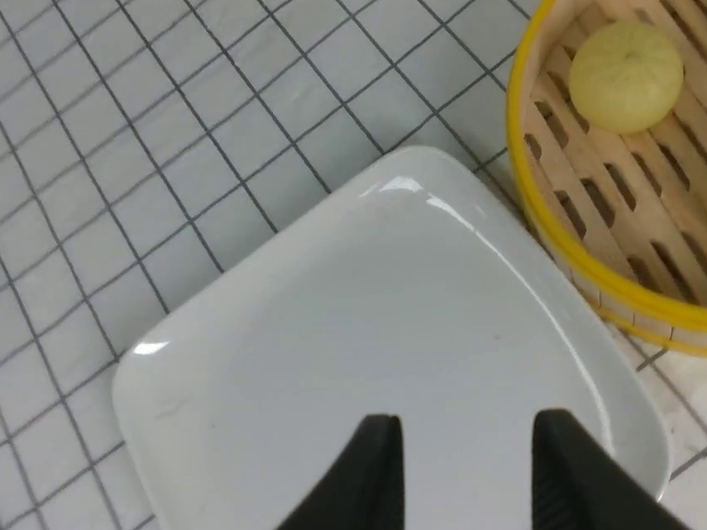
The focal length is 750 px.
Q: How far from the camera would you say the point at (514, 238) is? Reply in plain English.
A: Its depth is about 15.3 inches.
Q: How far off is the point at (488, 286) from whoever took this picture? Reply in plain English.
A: About 15.7 inches.
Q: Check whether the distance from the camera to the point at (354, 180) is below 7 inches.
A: No
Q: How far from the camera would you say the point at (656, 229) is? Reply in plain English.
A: 14.1 inches.
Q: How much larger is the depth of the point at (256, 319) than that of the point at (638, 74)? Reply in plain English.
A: Approximately 3.4 inches.
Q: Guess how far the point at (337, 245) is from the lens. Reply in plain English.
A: It's about 17.4 inches away.
